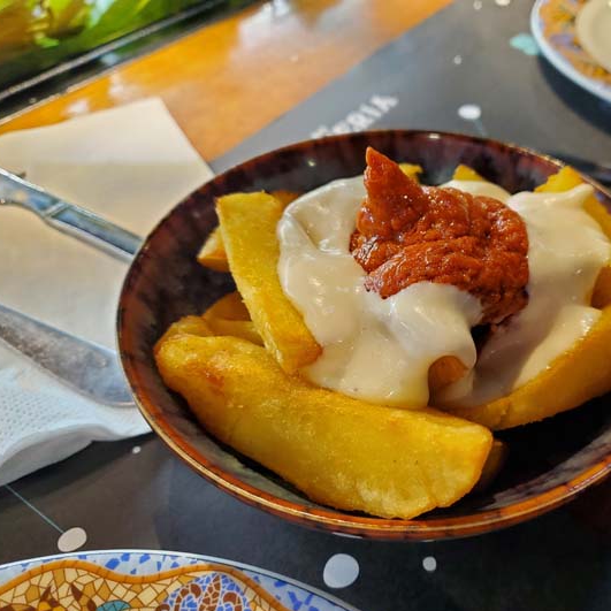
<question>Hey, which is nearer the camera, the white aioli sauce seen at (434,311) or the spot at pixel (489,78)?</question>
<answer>the white aioli sauce seen at (434,311)</answer>
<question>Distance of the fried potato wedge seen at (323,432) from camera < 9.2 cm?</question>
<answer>no</answer>
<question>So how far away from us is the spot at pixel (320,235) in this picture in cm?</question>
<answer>about 24.1 cm</answer>
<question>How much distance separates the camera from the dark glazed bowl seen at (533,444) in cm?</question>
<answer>about 22.8 cm</answer>
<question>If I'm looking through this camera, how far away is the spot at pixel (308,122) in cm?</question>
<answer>about 38.7 cm</answer>
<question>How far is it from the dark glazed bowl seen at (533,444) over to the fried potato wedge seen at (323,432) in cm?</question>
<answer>about 5.7 cm</answer>
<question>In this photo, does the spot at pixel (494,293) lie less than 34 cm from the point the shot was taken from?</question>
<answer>yes</answer>
